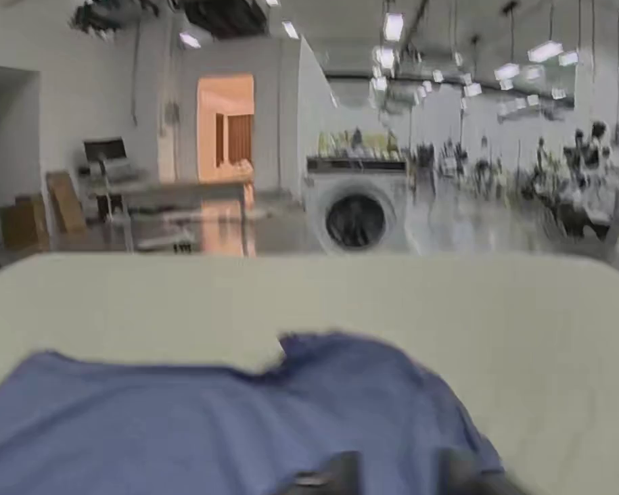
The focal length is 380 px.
Of the spot at (x=592, y=475) and the spot at (x=505, y=74), nearest the camera position is the spot at (x=592, y=475).
The estimated distance from the spot at (x=592, y=475) to the spot at (x=482, y=81) is 944.5 cm.
Between the spot at (x=583, y=366) and the spot at (x=149, y=61), the one lying at greater depth is the spot at (x=149, y=61).
Seen from the camera, the spot at (x=375, y=310) lies at a depth of 70.5 cm.
